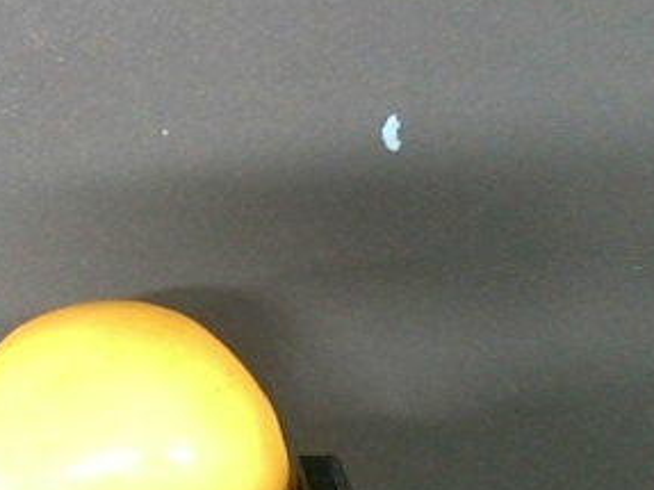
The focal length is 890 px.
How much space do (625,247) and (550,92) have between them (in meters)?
0.034

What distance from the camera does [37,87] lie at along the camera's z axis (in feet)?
0.542

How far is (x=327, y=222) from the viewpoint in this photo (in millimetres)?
177

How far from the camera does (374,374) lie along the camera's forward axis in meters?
0.184

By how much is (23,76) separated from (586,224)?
114 mm

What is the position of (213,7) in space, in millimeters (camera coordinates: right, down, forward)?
(-22, -46, 167)

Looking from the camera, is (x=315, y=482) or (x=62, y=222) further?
(x=62, y=222)

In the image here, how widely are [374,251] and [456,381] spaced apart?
0.032 meters

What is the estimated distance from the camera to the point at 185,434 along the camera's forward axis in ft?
0.439

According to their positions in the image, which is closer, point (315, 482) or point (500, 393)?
point (315, 482)

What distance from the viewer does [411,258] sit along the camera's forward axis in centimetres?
18.0

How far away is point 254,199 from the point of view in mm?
174

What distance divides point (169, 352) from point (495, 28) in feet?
0.289

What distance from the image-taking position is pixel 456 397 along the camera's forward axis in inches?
7.36

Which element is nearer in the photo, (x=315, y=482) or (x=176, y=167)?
(x=315, y=482)

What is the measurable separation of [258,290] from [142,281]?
2.3 cm

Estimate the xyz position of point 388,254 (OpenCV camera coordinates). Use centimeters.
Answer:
(1.2, 0.2, 18.0)

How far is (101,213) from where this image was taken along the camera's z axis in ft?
0.561

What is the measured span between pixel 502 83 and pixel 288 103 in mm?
41

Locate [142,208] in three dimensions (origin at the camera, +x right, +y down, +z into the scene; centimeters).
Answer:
(-3.7, -0.7, 17.2)

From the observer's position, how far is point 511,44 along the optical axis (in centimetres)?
17.5
